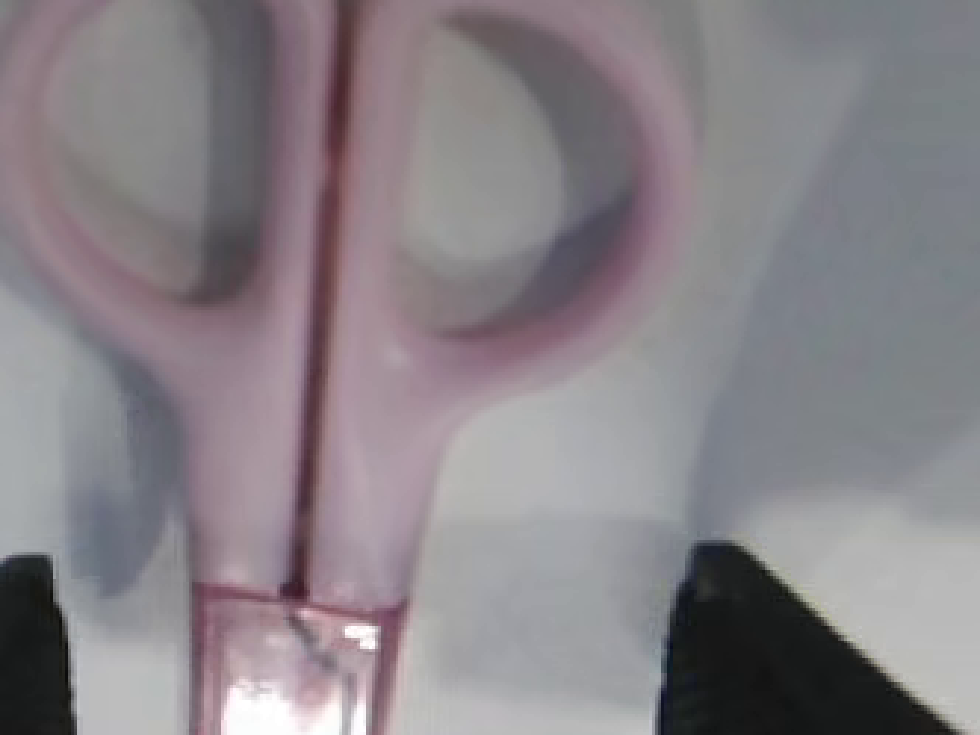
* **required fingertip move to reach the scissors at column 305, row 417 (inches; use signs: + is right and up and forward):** [-0.2, 0.7, -0.1]
